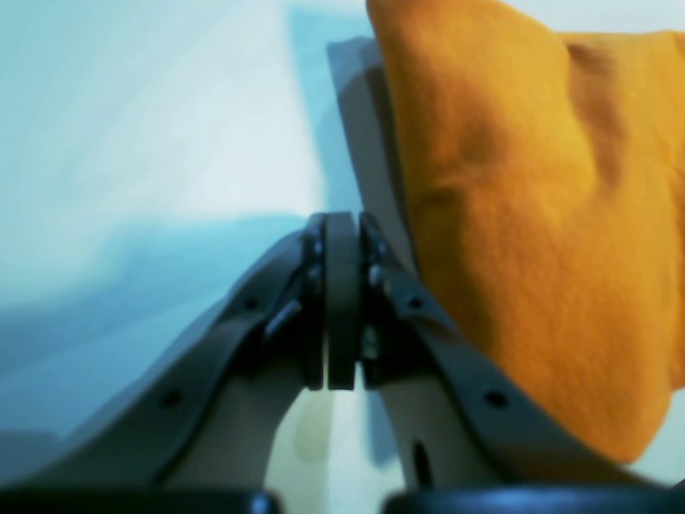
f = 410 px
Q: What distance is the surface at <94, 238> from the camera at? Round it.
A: 0.10 m
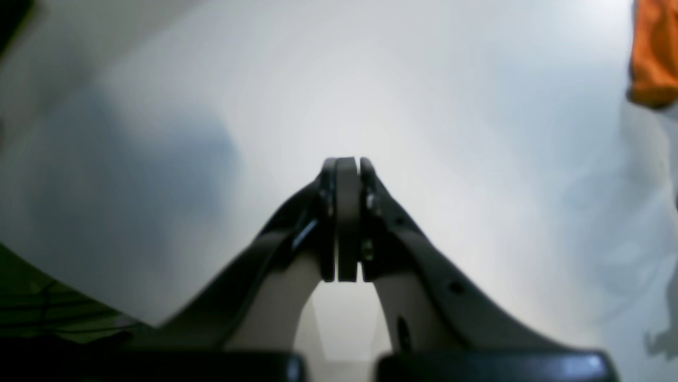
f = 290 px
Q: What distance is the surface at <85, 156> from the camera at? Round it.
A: 0.28 m
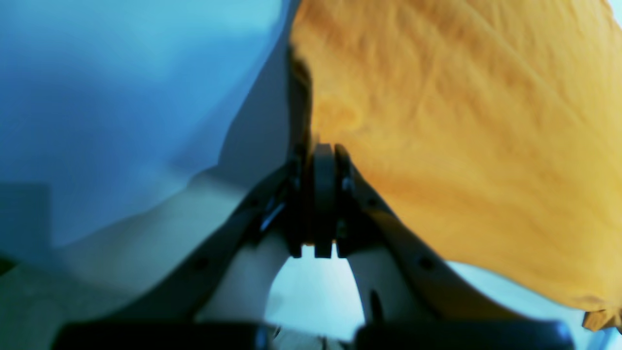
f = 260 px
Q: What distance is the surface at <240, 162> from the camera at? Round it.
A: 0.13 m
